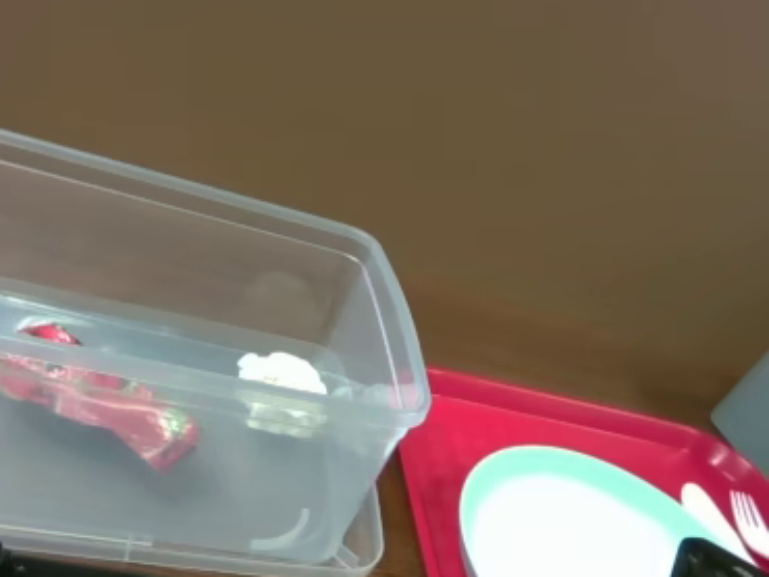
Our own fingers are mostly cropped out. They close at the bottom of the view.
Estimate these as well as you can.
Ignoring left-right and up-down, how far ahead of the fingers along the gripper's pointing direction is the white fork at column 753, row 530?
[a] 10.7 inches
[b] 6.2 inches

a

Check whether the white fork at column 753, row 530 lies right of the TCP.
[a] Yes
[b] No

a

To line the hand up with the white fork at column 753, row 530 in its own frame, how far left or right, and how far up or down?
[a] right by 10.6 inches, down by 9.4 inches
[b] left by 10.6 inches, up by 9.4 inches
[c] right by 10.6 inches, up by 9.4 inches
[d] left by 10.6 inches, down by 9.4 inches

a

